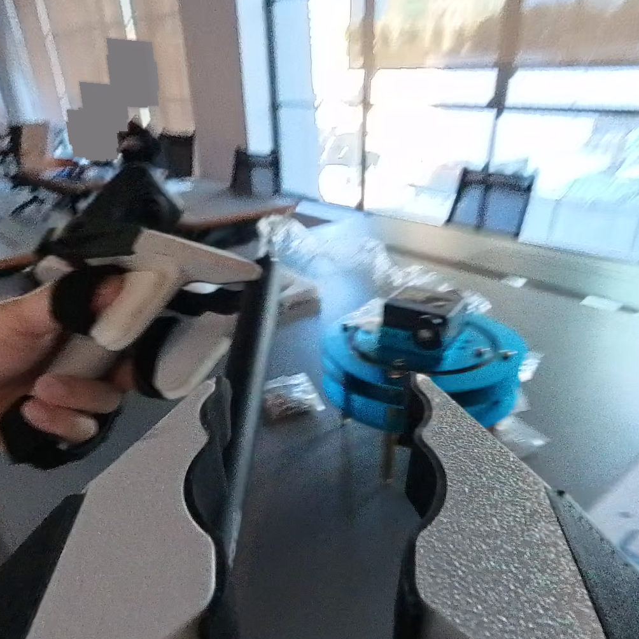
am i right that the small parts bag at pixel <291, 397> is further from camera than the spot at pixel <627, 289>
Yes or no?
No
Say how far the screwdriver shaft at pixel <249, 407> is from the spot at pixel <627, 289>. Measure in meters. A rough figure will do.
They're about 0.58 m apart.
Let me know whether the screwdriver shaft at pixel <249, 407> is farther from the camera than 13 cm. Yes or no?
Yes
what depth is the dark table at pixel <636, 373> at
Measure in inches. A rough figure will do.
That's 17 in.
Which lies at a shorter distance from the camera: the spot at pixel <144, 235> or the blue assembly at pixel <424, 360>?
Should be the spot at pixel <144, 235>.
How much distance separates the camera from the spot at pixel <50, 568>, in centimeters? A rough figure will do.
Estimated at 7 cm.
